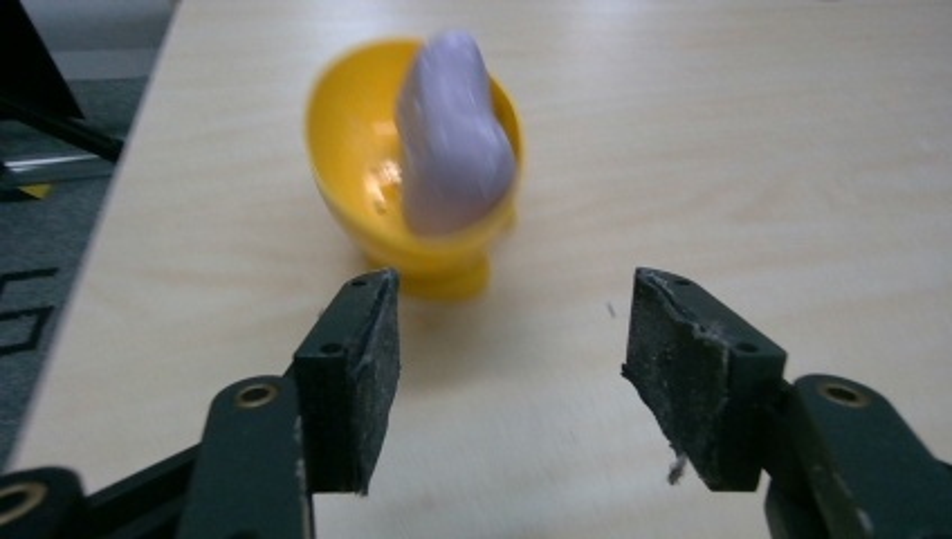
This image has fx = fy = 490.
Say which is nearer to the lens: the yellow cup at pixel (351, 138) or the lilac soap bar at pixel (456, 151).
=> the lilac soap bar
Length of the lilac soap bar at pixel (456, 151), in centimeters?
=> 6.6 centimeters
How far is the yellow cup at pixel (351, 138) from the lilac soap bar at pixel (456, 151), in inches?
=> 2.9 inches
